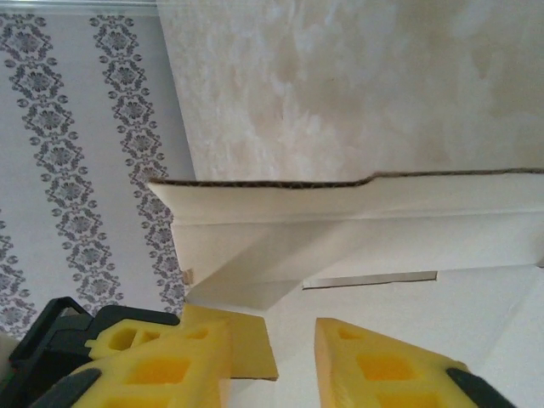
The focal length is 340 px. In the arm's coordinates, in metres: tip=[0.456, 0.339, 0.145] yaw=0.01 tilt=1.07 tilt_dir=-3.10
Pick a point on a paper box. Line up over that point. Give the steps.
Paper box: pixel (256, 241)
Where the gripper would land: (383, 285)
Offset right in the image ≈ -0.016 m
Offset up in the image ≈ 0.020 m
Image right, in the arm's axes = (cos(yaw), sin(yaw)) = (cos(0.01), sin(0.01)) = (1.000, 0.010)
Image up, in the arm's axes = (-sin(yaw), cos(yaw)) = (-0.010, 1.000)
Move = offset right × image right + offset up × image up = -0.016 × (1.000, 0.010) + 0.020 × (-0.010, 1.000) = (-0.016, 0.020) m
Goal = tip + move = (0.456, 0.339) + (-0.016, 0.020) = (0.440, 0.359) m
Length of the move = √((-0.016)² + 0.020²) = 0.026 m
Lined up already (within 0.02 m)? 0.026 ≥ 0.02, so no
